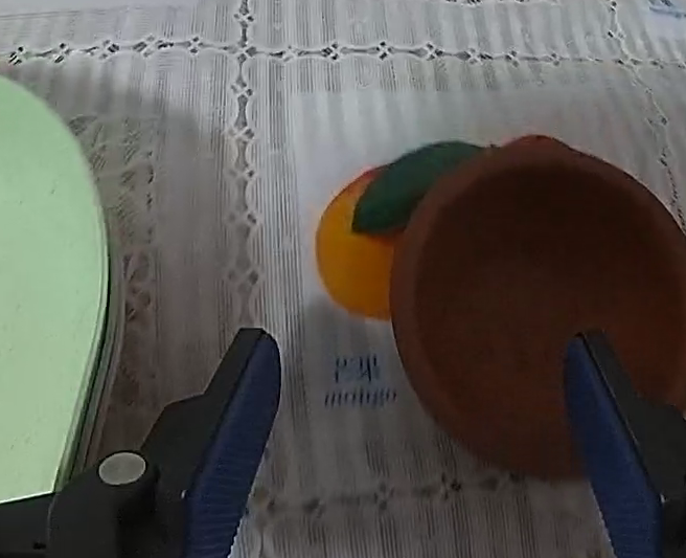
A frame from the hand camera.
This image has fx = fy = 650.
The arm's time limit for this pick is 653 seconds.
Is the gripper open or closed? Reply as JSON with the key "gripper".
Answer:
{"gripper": "open"}
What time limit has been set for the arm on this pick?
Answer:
653 seconds
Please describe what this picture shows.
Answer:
A robot gripper is over a white patterned tablecloth with a brown bowl on the right, a yellow-orange rounded item partly behind it, and a pale green object with a curved edge on the left.
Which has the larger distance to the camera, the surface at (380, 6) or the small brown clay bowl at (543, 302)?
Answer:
the surface at (380, 6)
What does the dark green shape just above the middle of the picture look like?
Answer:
A leaf
